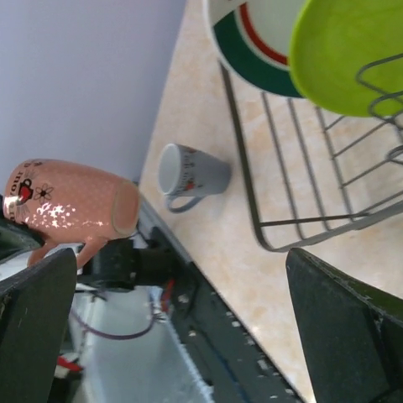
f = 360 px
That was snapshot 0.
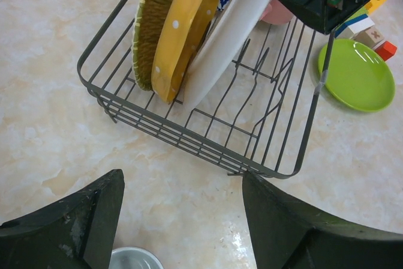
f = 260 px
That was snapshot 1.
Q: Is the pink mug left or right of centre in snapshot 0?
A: Left.
